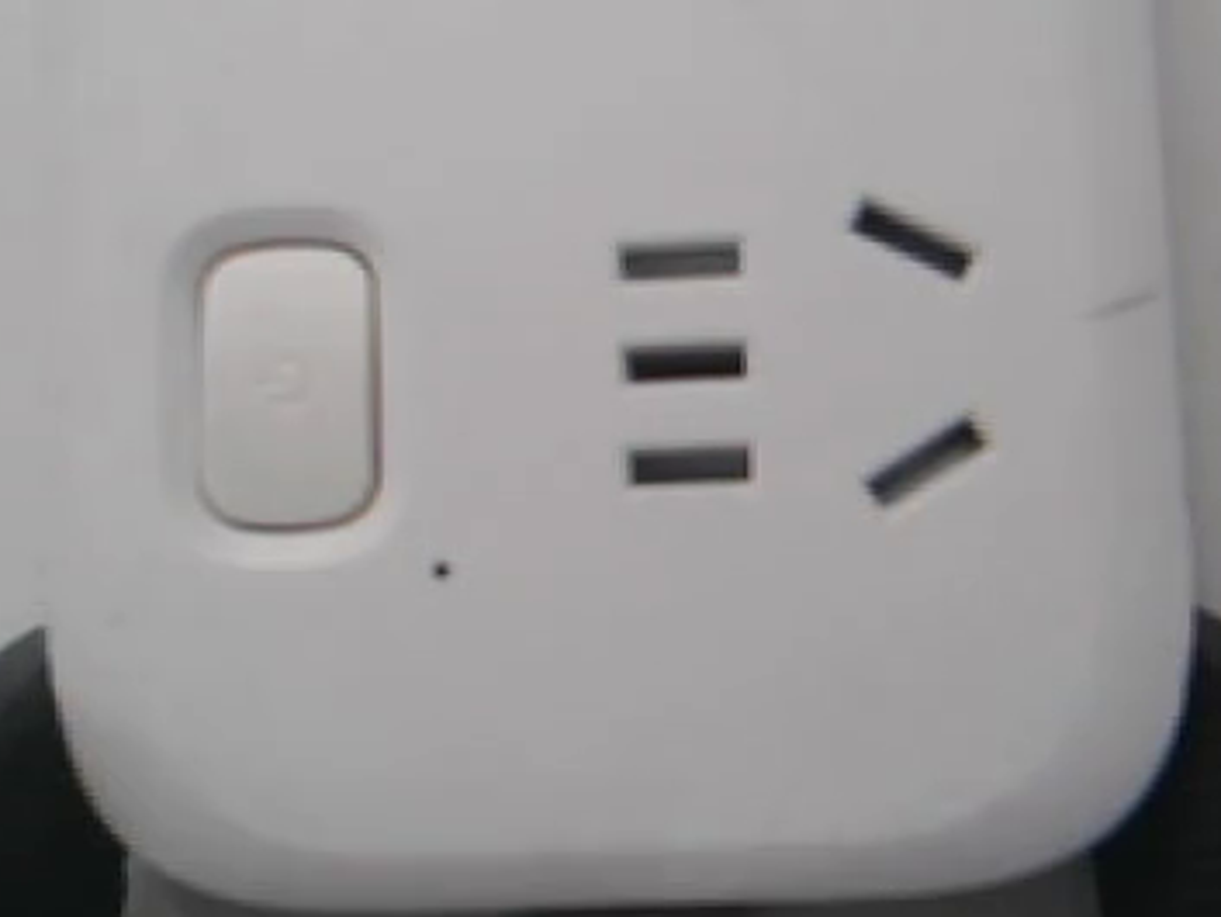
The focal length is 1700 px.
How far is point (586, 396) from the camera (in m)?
0.10
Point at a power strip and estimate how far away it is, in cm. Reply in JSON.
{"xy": [620, 410], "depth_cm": 9.7}
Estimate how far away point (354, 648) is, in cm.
9.7
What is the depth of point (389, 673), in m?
0.10
